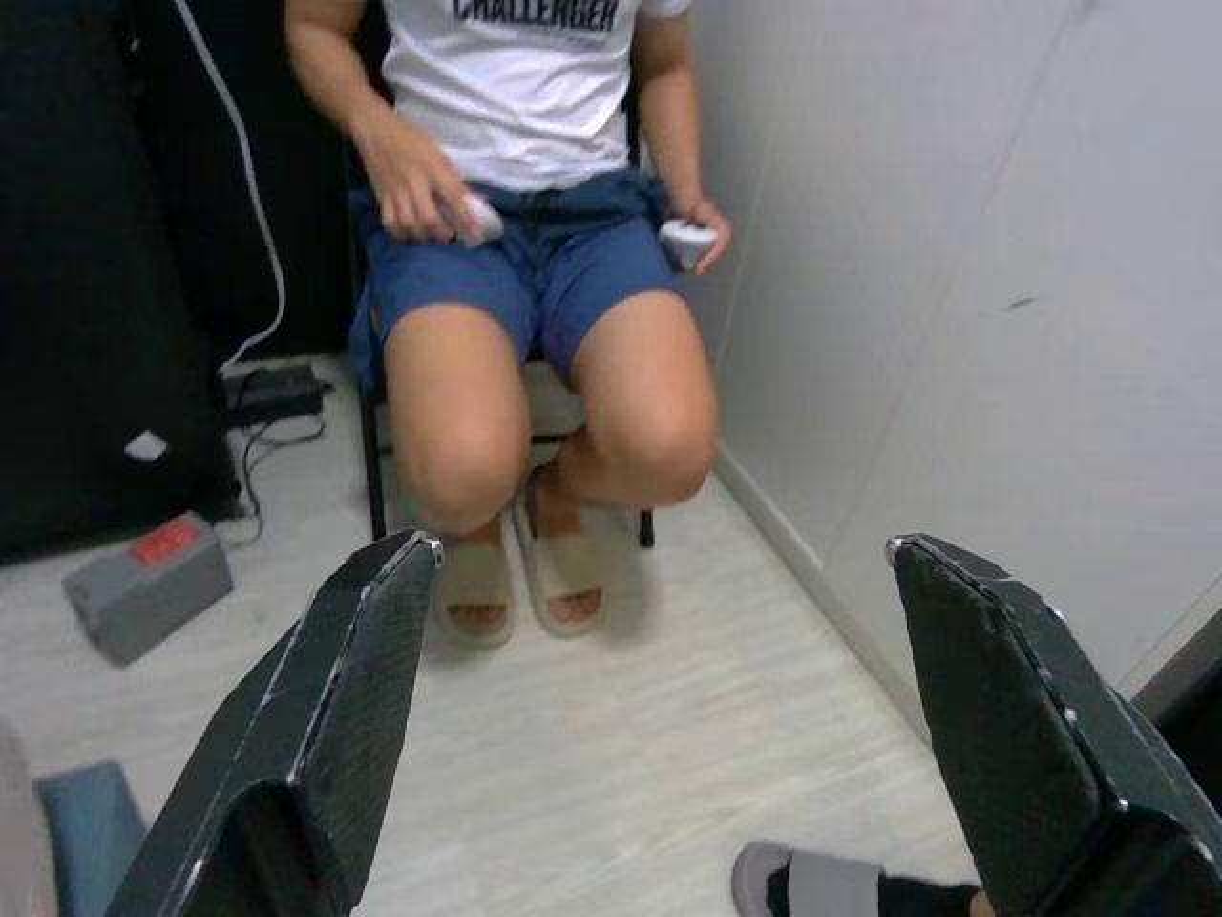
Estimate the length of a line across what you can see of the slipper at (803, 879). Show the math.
Real span: about 15.6 cm
Edge pixels: (732, 879), (877, 879)
Apparent span = 877 - 732 = 145 px
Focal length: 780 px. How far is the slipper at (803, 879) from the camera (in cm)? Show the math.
Depth = focal length * real span / apparent span = 780 * 15.6 / 145 = 83.9 cm
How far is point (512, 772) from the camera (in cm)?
93.5
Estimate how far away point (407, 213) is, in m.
0.820
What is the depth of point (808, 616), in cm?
117.7
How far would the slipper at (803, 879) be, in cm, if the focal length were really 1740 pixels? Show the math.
Depth = focal length * real span / apparent span = 1740 * 15.6 / 145 = 187.2 cm
